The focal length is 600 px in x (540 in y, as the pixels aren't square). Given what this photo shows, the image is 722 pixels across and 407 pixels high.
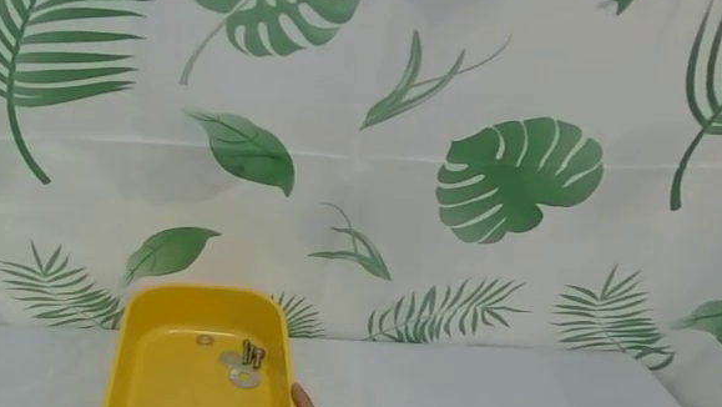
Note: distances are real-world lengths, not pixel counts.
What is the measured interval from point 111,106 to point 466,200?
13.25 inches

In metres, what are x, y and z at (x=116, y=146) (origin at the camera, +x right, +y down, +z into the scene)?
(-0.215, -0.059, 0.511)

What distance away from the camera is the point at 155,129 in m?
0.509

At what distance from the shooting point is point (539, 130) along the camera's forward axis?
1.889 ft

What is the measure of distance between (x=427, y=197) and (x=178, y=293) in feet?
0.853

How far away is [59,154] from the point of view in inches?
19.71

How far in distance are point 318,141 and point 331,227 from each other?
107 millimetres

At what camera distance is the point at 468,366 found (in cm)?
70.0

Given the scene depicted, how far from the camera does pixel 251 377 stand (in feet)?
2.008

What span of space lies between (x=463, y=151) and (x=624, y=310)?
315 millimetres

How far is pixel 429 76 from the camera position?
522mm

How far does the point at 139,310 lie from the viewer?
1.837 feet

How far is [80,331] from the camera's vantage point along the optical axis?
2.010 ft

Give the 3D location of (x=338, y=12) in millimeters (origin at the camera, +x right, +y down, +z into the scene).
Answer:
(-19, -161, 479)

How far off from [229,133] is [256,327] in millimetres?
231

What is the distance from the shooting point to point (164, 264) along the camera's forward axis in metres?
0.602

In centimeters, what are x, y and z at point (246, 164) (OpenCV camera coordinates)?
(-10.1, -4.0, 54.4)
